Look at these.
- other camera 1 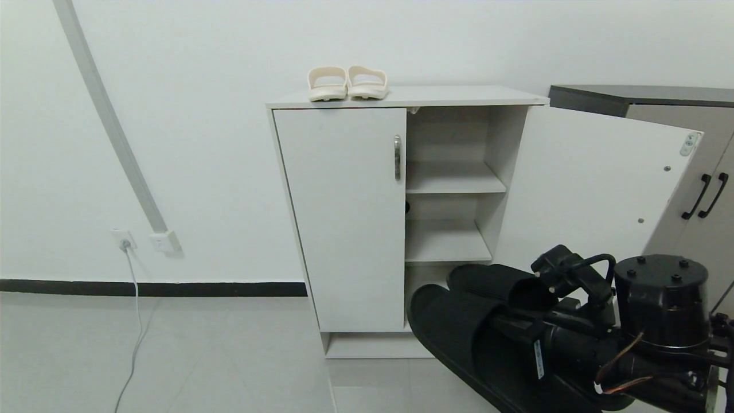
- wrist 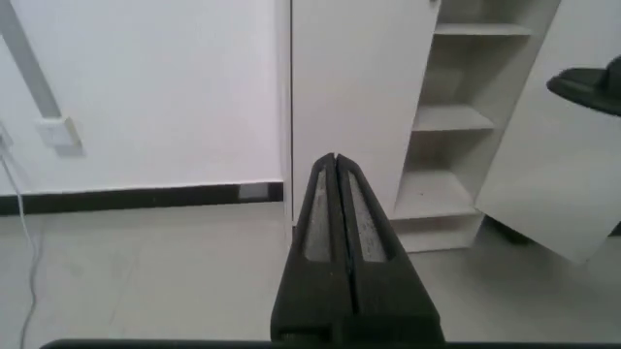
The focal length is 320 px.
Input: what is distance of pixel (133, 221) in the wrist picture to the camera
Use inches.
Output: About 32.2 in.
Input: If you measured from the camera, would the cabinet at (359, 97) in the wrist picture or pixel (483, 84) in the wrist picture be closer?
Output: The cabinet at (359, 97) in the wrist picture.
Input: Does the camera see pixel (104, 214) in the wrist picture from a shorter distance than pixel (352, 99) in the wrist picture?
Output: No.
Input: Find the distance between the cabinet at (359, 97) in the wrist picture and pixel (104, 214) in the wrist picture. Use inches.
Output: About 28.9 in.
